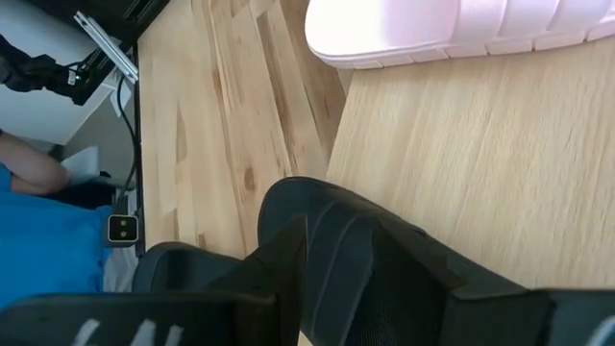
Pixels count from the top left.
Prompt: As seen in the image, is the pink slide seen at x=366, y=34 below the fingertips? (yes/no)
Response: no

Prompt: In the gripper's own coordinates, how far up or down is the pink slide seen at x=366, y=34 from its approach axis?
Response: 72 mm up

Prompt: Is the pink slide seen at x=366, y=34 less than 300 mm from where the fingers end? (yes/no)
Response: yes

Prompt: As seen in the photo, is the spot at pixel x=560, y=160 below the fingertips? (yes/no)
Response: no

